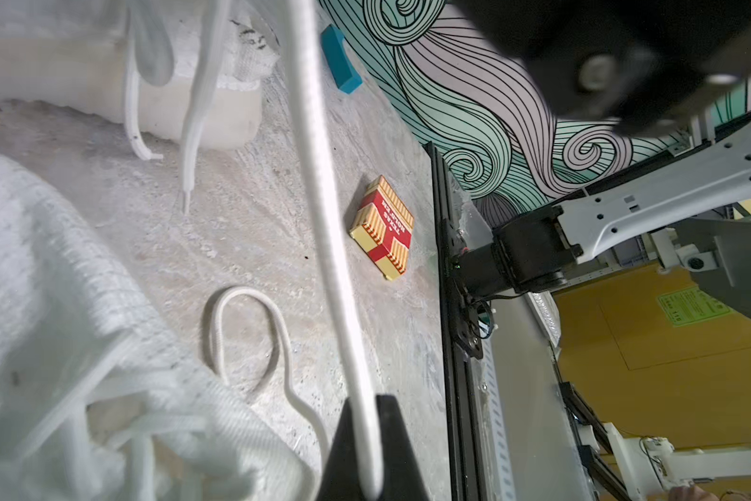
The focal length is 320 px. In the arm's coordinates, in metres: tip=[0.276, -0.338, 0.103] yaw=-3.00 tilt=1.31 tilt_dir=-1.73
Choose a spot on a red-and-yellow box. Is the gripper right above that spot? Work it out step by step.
Red-and-yellow box: pixel (383, 228)
Where the gripper would land: (278, 434)
Error right in the image ≈ 0.109 m
Error up in the image ≈ 0.185 m
Image right, in the arm's axes = (cos(yaw), sin(yaw)) = (cos(-3.00), sin(-3.00)) = (-0.990, -0.141)
Image up, in the arm's axes = (-sin(yaw), cos(yaw)) = (0.141, -0.990)
Move = error right × image right + error up × image up = 0.109 × (-0.990, -0.141) + 0.185 × (0.141, -0.990) = (-0.082, -0.199) m
Goal = tip + move = (0.276, -0.338) + (-0.082, -0.199) = (0.194, -0.537) m
Length of the move = √((-0.082)² + (-0.199)²) = 0.215 m
Lined up (within 0.02 m)? 0.215 ≥ 0.02, so no
